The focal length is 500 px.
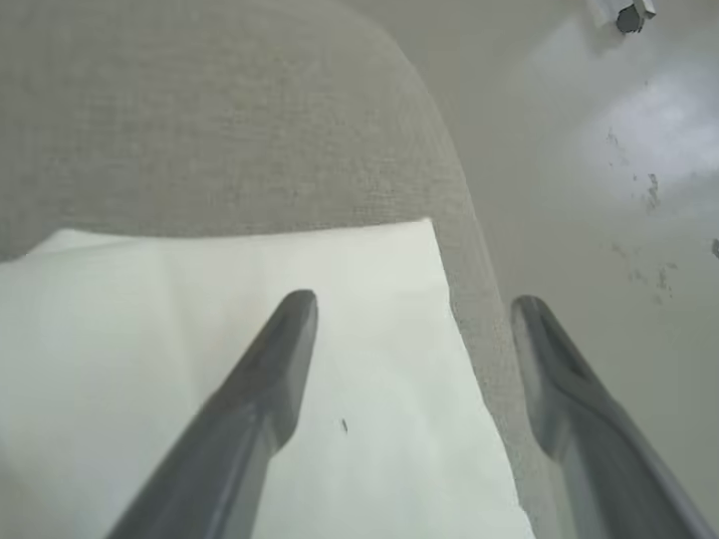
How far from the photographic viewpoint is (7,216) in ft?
0.525

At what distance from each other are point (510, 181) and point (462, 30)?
301 millimetres

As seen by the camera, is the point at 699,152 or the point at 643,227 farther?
the point at 699,152

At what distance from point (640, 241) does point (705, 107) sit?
0.563 metres

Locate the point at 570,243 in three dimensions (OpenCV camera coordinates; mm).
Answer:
(393, -48, 890)

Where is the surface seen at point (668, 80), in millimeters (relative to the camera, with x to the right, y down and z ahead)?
(783, -478, 1183)

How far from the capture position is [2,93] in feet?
0.564

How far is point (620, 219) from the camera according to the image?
0.968 meters

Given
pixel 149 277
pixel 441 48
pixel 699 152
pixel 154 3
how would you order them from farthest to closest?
pixel 699 152, pixel 441 48, pixel 154 3, pixel 149 277

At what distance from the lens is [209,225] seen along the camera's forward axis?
0.621 feet

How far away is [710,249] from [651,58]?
50.0 centimetres

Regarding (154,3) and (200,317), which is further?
(154,3)

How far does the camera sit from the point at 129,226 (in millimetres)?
176

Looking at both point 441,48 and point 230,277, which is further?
point 441,48

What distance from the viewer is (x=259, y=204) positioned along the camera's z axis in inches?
7.95

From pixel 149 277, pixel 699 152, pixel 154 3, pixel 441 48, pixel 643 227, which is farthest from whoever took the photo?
pixel 699 152

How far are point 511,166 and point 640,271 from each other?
351 mm

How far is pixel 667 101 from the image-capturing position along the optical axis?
3.797 ft

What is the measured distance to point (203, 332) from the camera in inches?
6.07

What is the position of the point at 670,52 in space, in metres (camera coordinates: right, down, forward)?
(0.818, -0.570, 1.224)

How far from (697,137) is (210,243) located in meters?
1.386

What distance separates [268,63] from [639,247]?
96.1 centimetres

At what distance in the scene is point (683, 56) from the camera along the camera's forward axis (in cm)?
125.2
